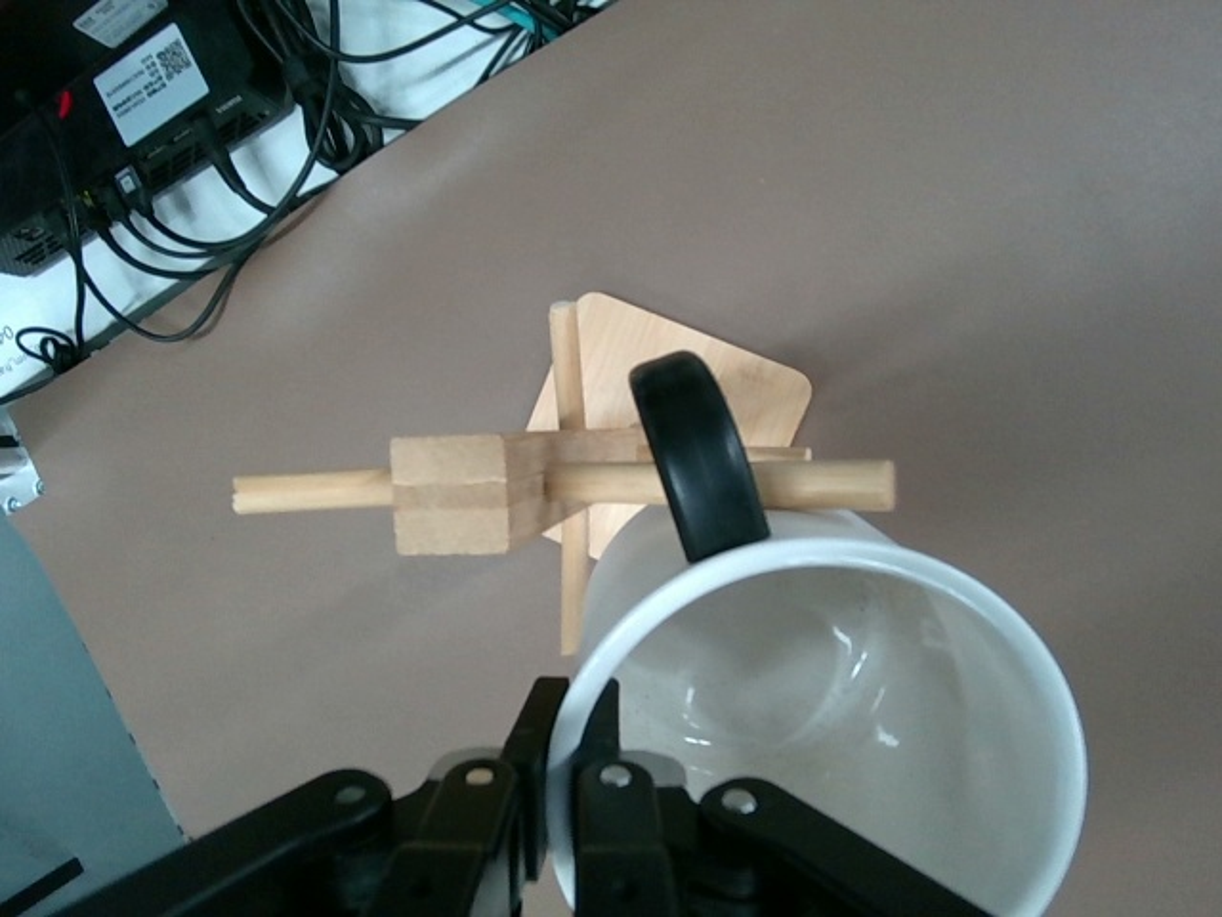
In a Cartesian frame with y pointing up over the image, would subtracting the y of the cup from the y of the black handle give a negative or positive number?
positive
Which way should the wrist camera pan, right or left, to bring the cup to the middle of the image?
right
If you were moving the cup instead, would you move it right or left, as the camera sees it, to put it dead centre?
left
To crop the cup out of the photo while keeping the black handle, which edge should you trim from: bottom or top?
bottom
